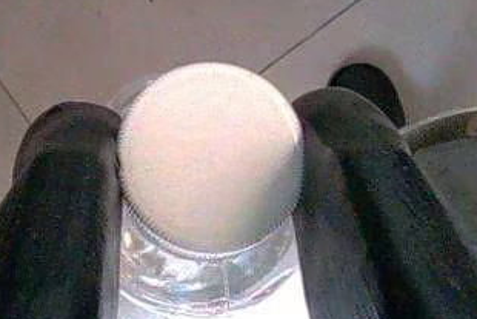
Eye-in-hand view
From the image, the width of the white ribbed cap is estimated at 26 mm.
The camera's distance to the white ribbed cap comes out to 91 mm.
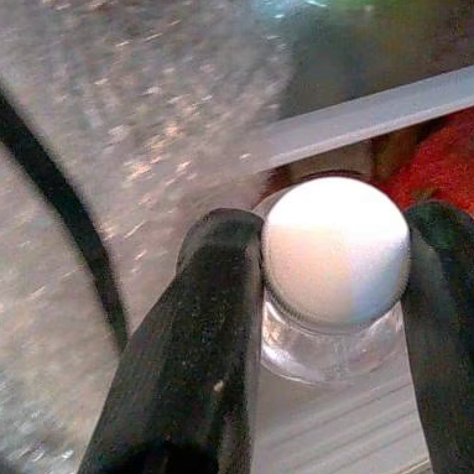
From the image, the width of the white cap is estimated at 27 mm.
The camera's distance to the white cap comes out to 92 mm.
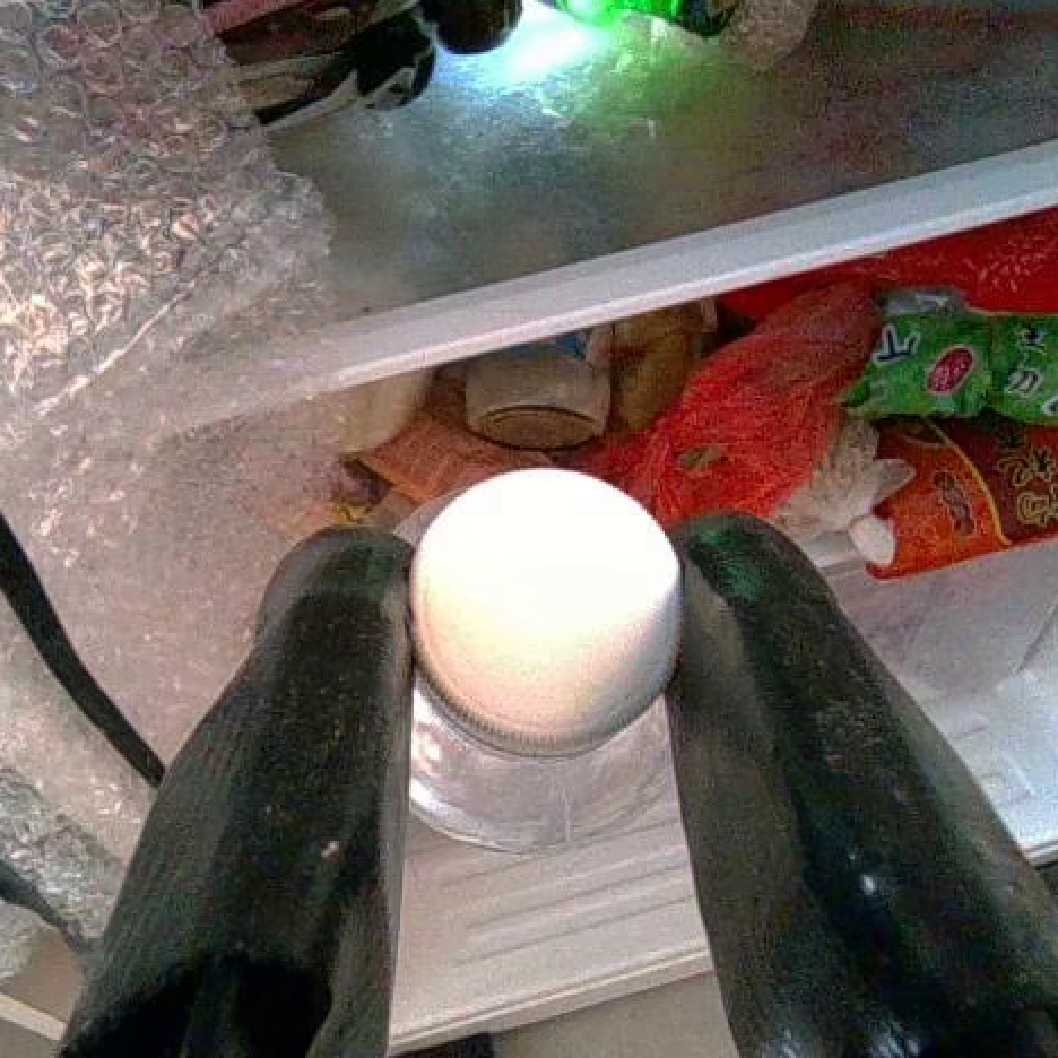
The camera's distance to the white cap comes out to 88 mm.
